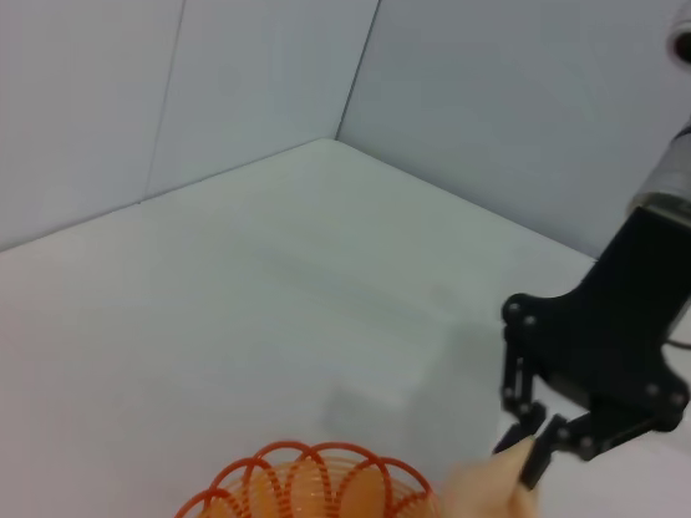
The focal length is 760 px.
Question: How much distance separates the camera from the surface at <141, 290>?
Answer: 0.569 m

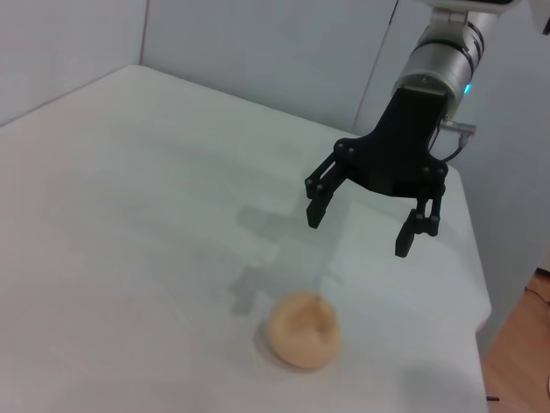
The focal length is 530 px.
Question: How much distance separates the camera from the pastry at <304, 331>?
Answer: 0.462 m

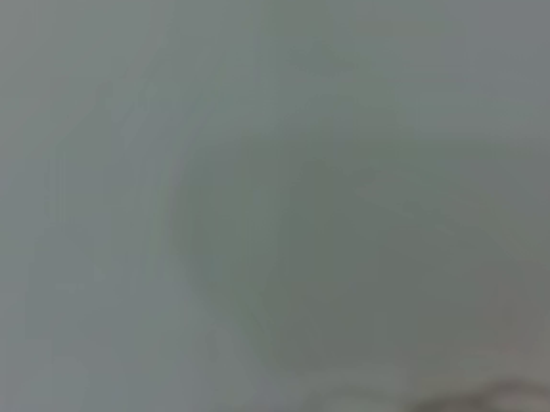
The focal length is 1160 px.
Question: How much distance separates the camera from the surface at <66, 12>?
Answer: 0.235 m

